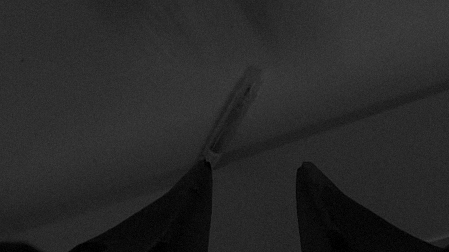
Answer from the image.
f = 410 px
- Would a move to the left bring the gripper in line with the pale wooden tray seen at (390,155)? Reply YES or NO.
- NO
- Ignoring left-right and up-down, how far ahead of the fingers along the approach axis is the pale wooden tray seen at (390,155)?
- 3 cm
